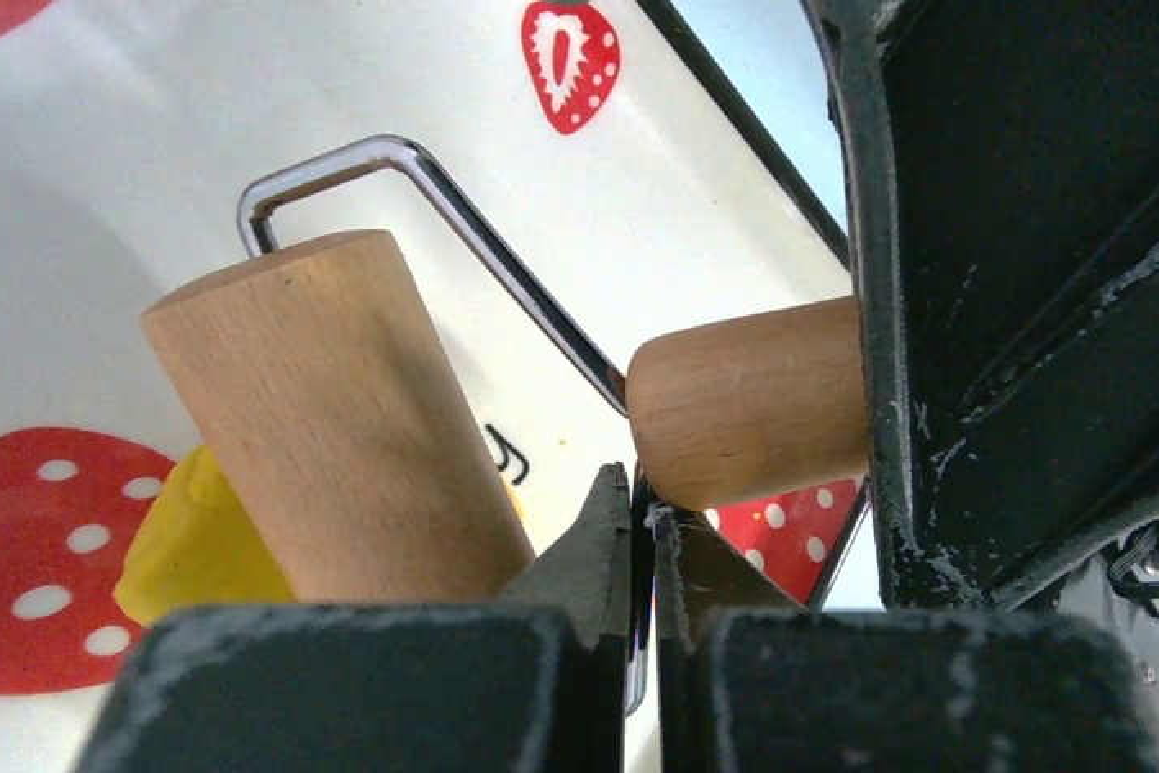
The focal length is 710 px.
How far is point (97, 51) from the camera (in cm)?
13.7
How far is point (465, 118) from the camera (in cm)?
17.9
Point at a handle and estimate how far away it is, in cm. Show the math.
Pixel: (297, 348)
Edges: (234, 486), (458, 387)
Apparent size = √((458 - 234)² + (486 - 387)²) = 245 px
Real size ≈ 3.8 cm
Distance = focal length × real size / apparent size = 710 × 3.8 / 245 = 11.0 cm
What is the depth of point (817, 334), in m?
0.099
